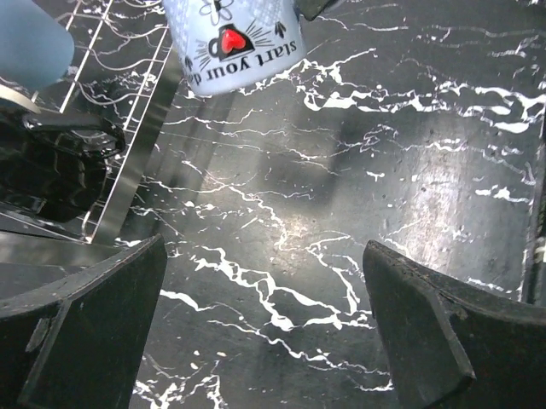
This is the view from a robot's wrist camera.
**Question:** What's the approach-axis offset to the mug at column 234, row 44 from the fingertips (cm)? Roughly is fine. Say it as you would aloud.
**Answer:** eight centimetres

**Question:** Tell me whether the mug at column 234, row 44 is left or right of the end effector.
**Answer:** left

